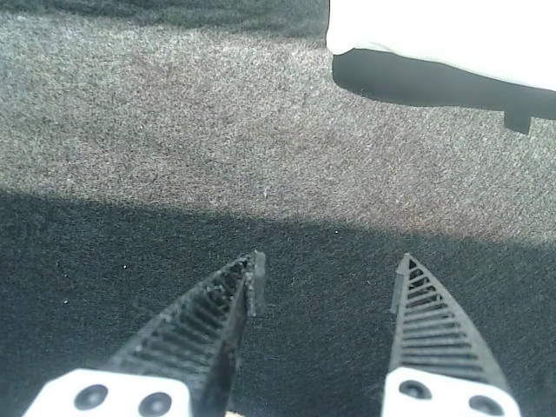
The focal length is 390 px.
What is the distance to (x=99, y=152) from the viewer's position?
0.199 meters

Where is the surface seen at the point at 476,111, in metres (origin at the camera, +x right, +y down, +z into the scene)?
(0.104, -0.047, 0.203)

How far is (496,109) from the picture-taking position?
20.3 centimetres

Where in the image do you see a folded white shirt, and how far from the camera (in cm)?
(434, 26), 17.4 cm

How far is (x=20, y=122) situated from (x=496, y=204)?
247 millimetres

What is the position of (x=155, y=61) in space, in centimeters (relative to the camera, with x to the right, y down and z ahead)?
(-5.8, -7.0, 19.4)

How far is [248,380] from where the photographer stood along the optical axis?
21.8cm

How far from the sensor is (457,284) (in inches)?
8.46

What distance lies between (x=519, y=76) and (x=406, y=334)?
150 mm

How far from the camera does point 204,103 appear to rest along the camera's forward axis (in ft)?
0.648

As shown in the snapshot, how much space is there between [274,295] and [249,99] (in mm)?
104

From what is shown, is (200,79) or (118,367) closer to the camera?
(118,367)

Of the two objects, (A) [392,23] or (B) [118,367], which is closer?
(B) [118,367]

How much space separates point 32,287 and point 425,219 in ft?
0.689

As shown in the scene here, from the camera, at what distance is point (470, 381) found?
8.0 cm

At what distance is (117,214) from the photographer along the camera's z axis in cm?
20.4

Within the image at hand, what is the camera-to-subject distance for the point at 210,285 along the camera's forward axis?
0.115 metres
